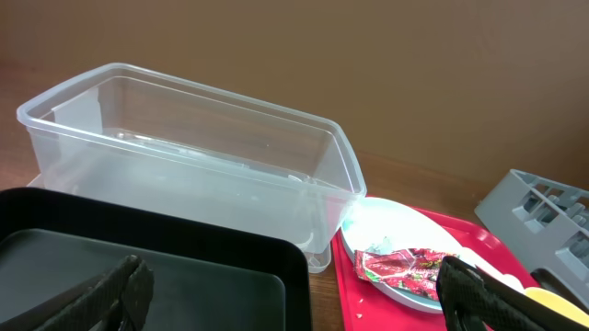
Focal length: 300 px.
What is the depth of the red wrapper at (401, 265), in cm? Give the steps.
True size ≈ 4.2 cm
Edge pixels: (395, 287), (406, 249)
Size in the image = sqrt((406 - 395)^2 + (287 - 249)^2) = 40 px
Depth = focal length * true size / size in the image = 300 * 4.2 / 40 = 31.5 cm
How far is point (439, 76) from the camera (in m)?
0.58
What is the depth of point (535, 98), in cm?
61.7
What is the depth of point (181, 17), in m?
0.51
